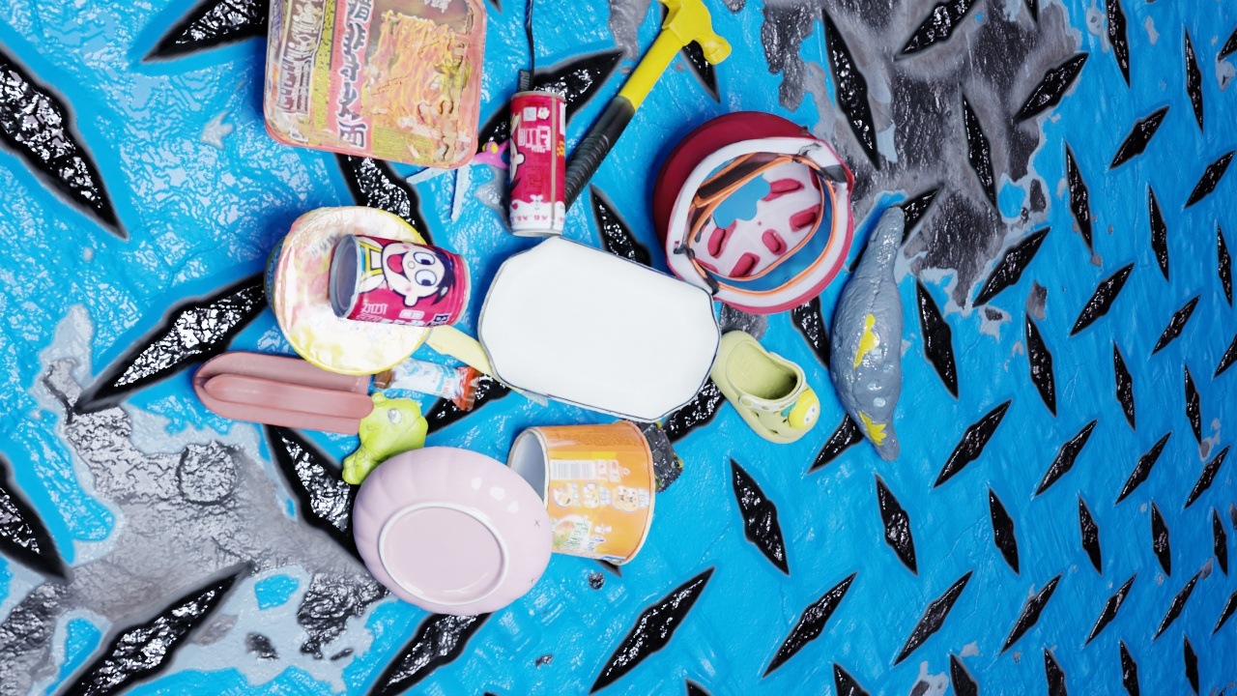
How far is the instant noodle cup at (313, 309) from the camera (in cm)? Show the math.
Edges: (350, 205), (350, 374)
True size ≈ 14.5 cm
Apparent size = 374 - 205 = 169 px
Focal length ≈ 890 px
Distance from the camera = focal length · true size / apparent size = 890 · 14.5 / 169 = 76.4 cm
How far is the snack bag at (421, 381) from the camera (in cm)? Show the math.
Edges: (377, 374), (475, 399)
True size ≈ 9.8 cm
Apparent size = √((475 - 377)² + (399 - 374)²) = 101 px
Distance from the camera = focal length · true size / apparent size = 890 · 9.8 / 101 = 86.4 cm
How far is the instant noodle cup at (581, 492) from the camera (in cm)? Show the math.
Edges: (508, 466), (654, 466)
True size ≈ 15.0 cm
Apparent size = 654 - 508 = 146 px
Distance from the camera = focal length · true size / apparent size = 890 · 15.0 / 146 = 91.4 cm
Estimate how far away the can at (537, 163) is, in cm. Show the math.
Edges: (537, 91), (537, 236)
True size ≈ 14.1 cm
Apparent size = 236 - 91 = 145 px
Distance from the camera = focal length · true size / apparent size = 890 · 14.1 / 145 = 86.5 cm
